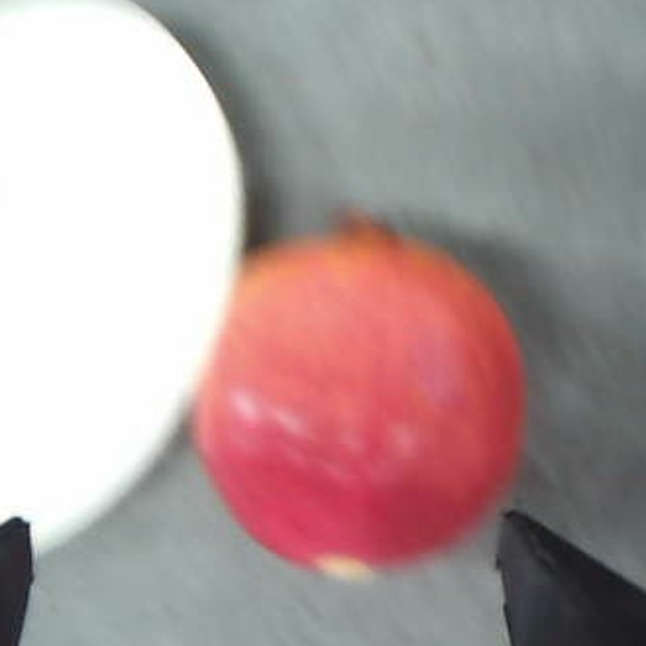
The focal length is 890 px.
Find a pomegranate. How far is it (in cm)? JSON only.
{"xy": [360, 411], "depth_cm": 18.0}
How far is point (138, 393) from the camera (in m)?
0.276
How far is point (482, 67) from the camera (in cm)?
26.2
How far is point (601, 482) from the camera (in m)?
0.220
